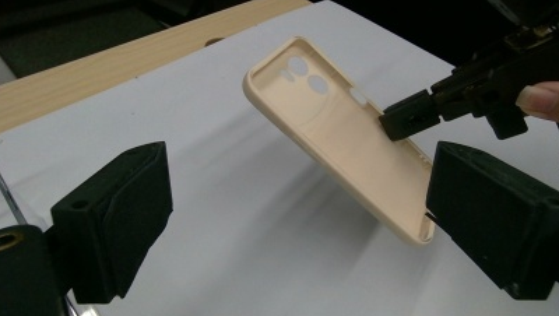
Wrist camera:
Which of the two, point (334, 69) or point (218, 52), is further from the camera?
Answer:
point (218, 52)
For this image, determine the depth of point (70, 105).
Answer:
about 31.9cm
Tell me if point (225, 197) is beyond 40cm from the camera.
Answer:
no
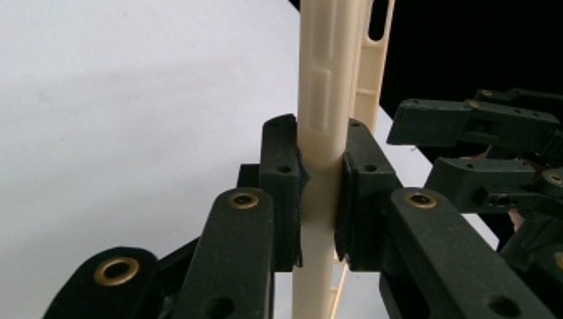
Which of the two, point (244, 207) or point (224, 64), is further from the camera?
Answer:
point (224, 64)
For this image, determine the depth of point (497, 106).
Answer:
about 19.0cm
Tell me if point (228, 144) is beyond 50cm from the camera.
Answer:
no
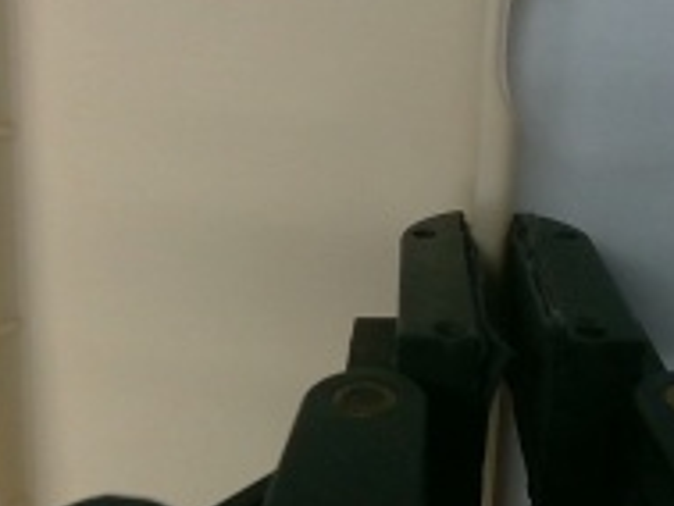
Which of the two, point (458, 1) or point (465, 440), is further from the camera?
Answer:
point (458, 1)
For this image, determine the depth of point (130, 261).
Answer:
about 10.7cm
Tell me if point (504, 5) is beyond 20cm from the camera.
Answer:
no
